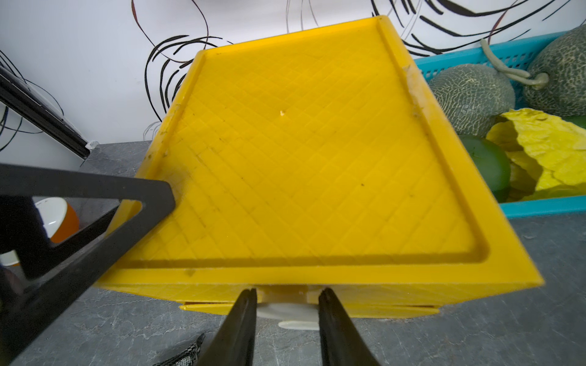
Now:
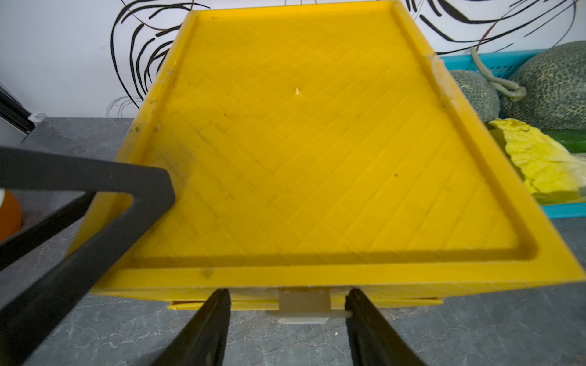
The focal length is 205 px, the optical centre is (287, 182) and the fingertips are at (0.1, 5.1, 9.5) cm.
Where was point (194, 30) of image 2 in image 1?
[201, 67]
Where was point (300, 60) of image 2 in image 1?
[288, 84]
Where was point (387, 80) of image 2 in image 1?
[366, 94]
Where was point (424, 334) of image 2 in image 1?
[440, 339]
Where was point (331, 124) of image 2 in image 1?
[309, 140]
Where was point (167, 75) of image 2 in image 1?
[175, 109]
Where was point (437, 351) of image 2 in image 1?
[455, 358]
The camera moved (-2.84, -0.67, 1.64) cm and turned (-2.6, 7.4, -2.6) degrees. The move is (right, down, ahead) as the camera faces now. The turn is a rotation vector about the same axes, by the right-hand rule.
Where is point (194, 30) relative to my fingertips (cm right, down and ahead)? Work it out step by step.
Match in image 1: (201, 67)
Lens distortion: small
With the camera's turn undone = (201, 67) rotated by (2.6, -7.4, 2.6) degrees = (171, 41)
Shift in x = 171 - 194 = -23 px
Pixels from centre = 171 - 287 = -116 px
Depth = (focal length * move right - pixels from centre * move ahead) / shift = (205 * (-2.84) - (-116) * 1.64) / (-23) = (-582.2 - (-190.24)) / (-23) = -391.96 / (-23) = 17.0 cm
Right of the camera ~ -7.7 cm
Down from the camera ~ -11.8 cm
From the fingertips = (right, down, depth) - fingertips = (-7.7, -11.8, 17.0) - (0.1, 5.1, 9.5) = (-7.8, -16.9, 7.5) cm
Is that point where the fingertips would close? no
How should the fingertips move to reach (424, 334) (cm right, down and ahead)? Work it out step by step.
Match in image 1: (440, 339)
Lens distortion: small
With the camera's turn undone = (440, 339) rotated by (2.6, -7.4, 2.6) degrees = (392, 319)
Shift in x = 392 - 424 = -32 px
Pixels from centre = 392 - 287 = 105 px
Depth = (focal length * move right - pixels from centre * move ahead) / shift = (205 * (-2.84) - 105 * 1.64) / (-32) = (-582.2 - 172.2) / (-32) = -754.4 / (-32) = 23.6 cm
Right of the camera ~ 15.9 cm
Down from the camera ~ 16.5 cm
From the fingertips = (right, down, depth) - fingertips = (15.9, 16.5, 23.6) - (0.1, 5.1, 9.5) = (15.8, 11.4, 14.1) cm
Is that point where the fingertips would close? no
